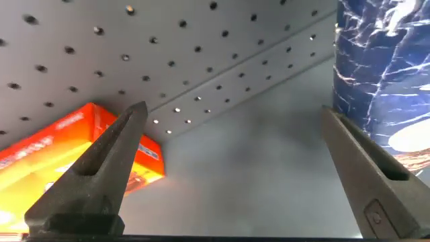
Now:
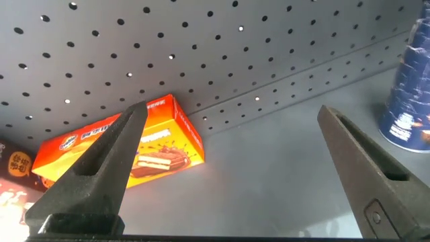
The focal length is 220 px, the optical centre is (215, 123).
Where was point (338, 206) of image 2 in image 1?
[332, 229]
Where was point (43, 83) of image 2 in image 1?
out of view
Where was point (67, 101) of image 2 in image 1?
out of view
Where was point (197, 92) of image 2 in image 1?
[131, 93]
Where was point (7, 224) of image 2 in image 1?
out of view
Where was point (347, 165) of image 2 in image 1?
on the gripper
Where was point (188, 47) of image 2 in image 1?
[89, 34]
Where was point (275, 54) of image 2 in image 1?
[229, 26]
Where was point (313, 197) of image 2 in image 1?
[299, 217]
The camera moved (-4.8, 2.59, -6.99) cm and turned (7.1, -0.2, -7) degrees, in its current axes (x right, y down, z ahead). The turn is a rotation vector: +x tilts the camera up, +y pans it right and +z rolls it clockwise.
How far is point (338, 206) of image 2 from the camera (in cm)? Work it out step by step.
Same point in image 1: (332, 229)
Lens distortion: small
Corrected for the turn = (332, 229) rotated by (-7.1, 0.2, 7) degrees = (325, 280)
Disparity in y = 280 − 206 = 74 px
Pixels from centre = 280 − 123 = 157 px
Depth = (focal length × move down − pixels from centre × move ahead) ÷ disparity = (220 × 2.59 − 157 × (-6.99)) ÷ 74 = (569.8 − (-1097.43)) ÷ 74 = 1667.23 ÷ 74 = 22.5 cm
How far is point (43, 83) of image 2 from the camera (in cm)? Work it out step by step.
Same point in image 1: out of view, so can't triangulate
Depth by eye ≈ 21.0 cm
